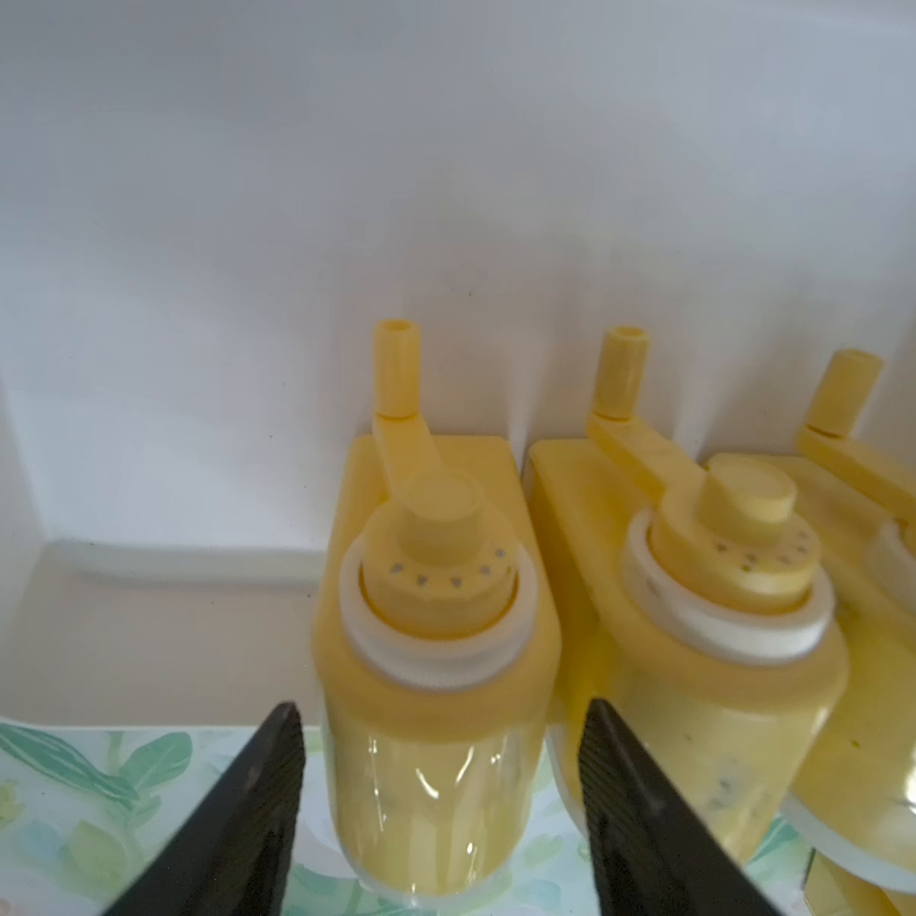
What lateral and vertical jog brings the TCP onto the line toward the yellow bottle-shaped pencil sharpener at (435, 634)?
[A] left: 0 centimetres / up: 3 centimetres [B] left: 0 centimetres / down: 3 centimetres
[A]

